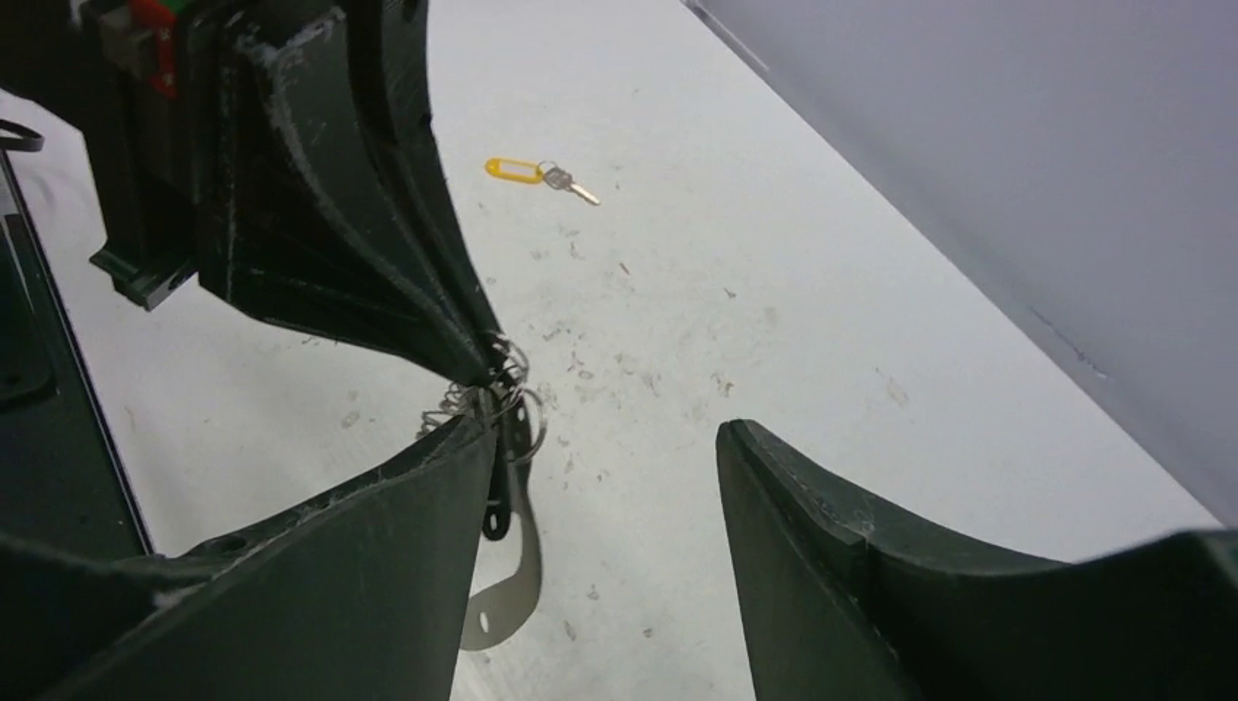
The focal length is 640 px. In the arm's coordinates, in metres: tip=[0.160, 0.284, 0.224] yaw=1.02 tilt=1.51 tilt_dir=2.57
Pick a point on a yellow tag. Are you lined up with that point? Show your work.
Yellow tag: pixel (535, 171)
Where the gripper would land if lowered straight down: (482, 635)
Gap right in the picture ≈ 0.002 m
Gap up in the picture ≈ 0.372 m
Picture right, in the arm's axes = (cos(yaw), sin(yaw)) = (cos(1.02), sin(1.02)) = (0.523, 0.852)
Picture up, in the arm's axes = (-sin(yaw), cos(yaw)) = (-0.852, 0.523)
Move = gap right × picture right + gap up × picture up = 0.002 × (0.523, 0.852) + 0.372 × (-0.852, 0.523) = (-0.316, 0.196) m
Goal = tip + move = (0.160, 0.284) + (-0.316, 0.196) = (-0.156, 0.480) m
Distance to move = √((-0.316)² + 0.196²) = 0.372 m
Lined up (within 0.02 m)? 0.372 ≥ 0.02, so no
